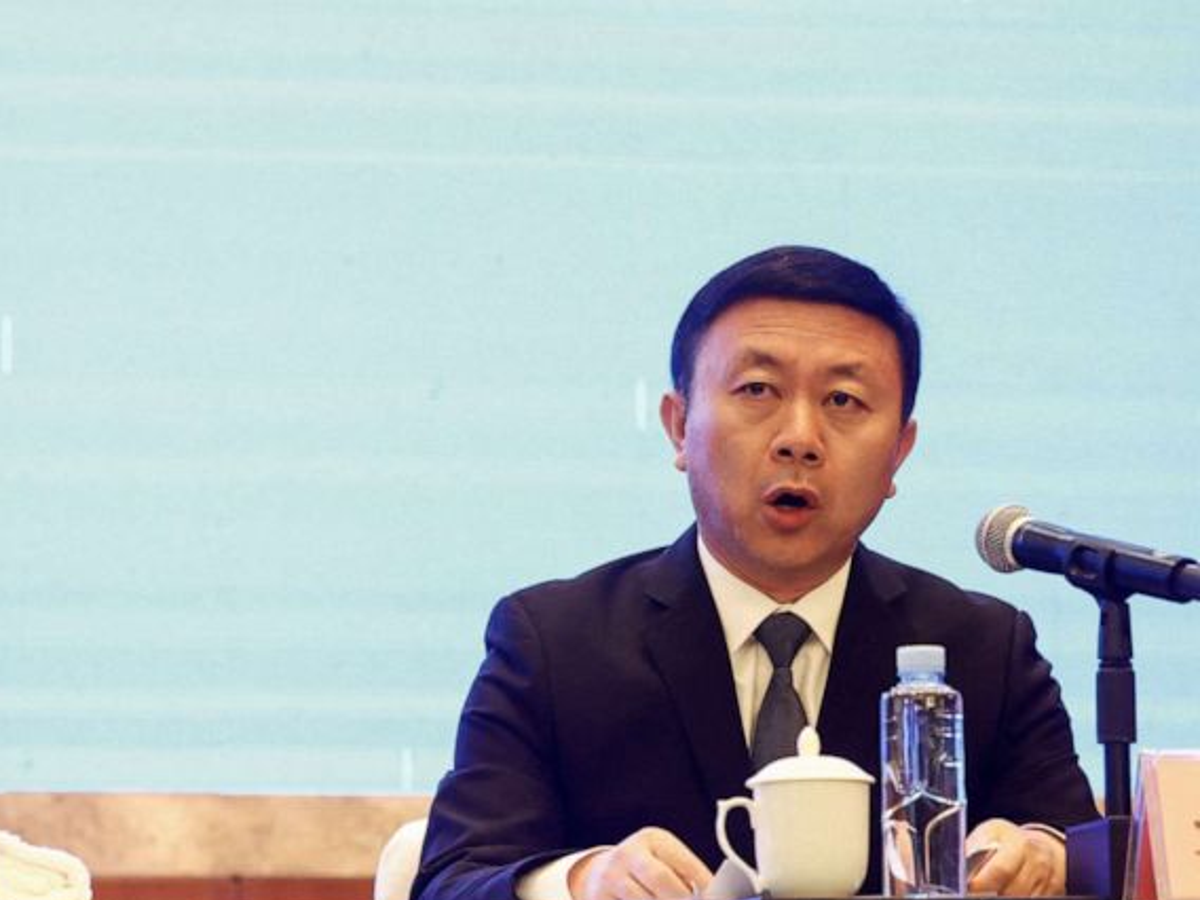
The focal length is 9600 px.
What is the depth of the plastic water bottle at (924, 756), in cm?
585.4
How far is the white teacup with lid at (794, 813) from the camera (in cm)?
560.2
